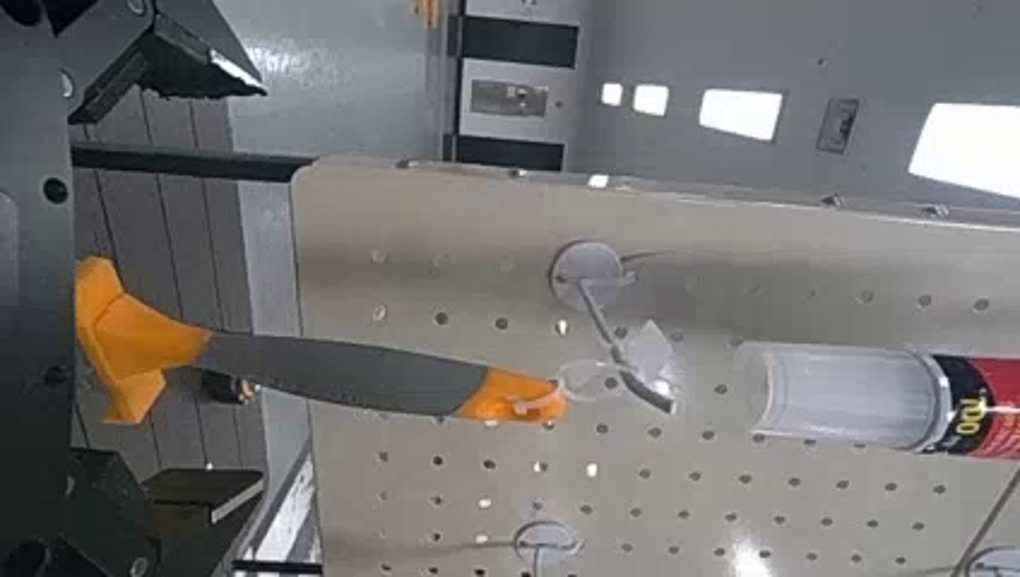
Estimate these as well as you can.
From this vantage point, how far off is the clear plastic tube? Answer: The depth is 15.9cm.
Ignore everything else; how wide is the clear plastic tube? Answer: Probably around 2.9cm.
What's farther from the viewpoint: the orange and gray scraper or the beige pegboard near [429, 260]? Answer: It's the beige pegboard.
